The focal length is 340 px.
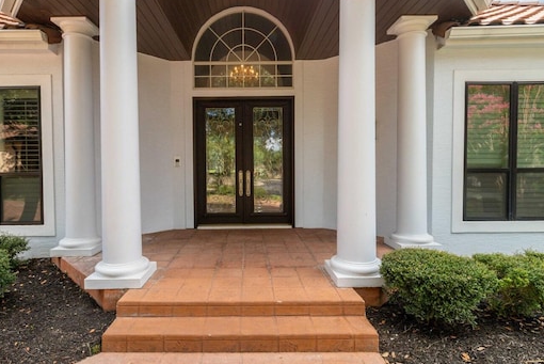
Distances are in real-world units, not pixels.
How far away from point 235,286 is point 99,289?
4.48ft

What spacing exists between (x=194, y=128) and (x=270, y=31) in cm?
224

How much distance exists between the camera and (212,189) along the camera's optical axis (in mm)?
6250

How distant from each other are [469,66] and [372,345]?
436cm

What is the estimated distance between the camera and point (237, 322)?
2.96 m

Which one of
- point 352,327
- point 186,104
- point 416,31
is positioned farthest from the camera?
point 186,104

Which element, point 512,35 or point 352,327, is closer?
point 352,327

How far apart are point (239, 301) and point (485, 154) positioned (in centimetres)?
440

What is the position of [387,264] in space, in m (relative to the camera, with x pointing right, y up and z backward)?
(1.11, -0.80, -3.37)

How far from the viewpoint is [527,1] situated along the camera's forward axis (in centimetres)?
663

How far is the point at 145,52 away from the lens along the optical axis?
5.61 metres

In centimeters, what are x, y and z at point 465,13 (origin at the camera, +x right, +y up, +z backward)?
(246, 216, -453)

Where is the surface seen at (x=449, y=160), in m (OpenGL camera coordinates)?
(2.60, 0.31, -5.21)

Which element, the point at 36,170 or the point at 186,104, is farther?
the point at 186,104

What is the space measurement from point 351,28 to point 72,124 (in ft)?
11.9

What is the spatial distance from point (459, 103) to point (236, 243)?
3.89 m

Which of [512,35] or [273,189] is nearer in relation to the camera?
[512,35]

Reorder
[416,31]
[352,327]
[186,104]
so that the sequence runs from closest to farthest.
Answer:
[352,327]
[416,31]
[186,104]

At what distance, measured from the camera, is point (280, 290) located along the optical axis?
3317mm

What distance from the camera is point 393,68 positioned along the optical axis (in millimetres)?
5412

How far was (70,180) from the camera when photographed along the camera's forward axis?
14.1ft

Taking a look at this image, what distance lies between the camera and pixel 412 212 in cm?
465

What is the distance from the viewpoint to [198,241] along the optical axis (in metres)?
5.19
